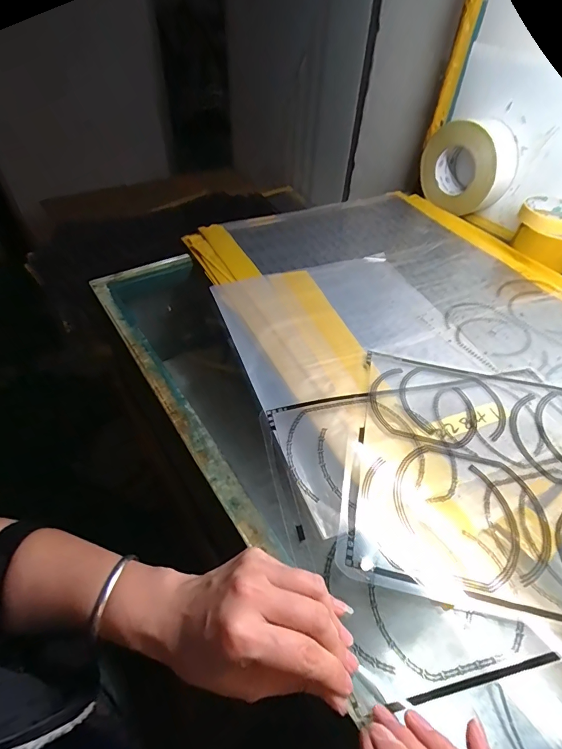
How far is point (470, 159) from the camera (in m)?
0.624
